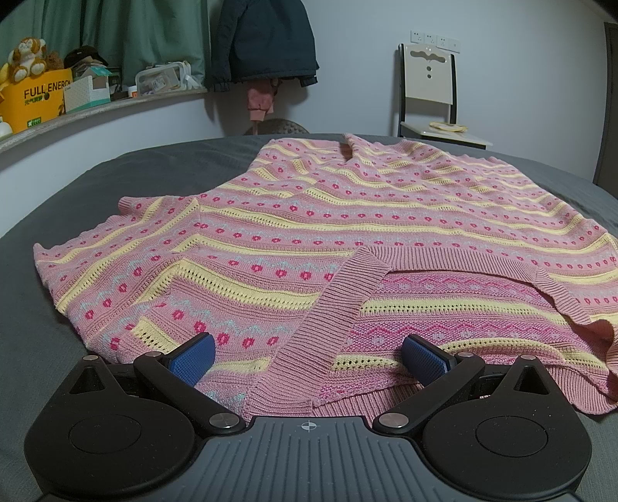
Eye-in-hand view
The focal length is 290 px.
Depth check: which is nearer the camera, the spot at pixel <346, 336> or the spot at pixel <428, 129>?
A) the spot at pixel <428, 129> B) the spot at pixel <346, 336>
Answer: B) the spot at pixel <346, 336>
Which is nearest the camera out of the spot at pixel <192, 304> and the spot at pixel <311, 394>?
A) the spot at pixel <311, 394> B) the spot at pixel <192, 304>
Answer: A) the spot at pixel <311, 394>
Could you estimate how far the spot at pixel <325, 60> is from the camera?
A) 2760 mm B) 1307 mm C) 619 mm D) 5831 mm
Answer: B) 1307 mm
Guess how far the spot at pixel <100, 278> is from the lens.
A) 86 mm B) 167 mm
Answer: B) 167 mm
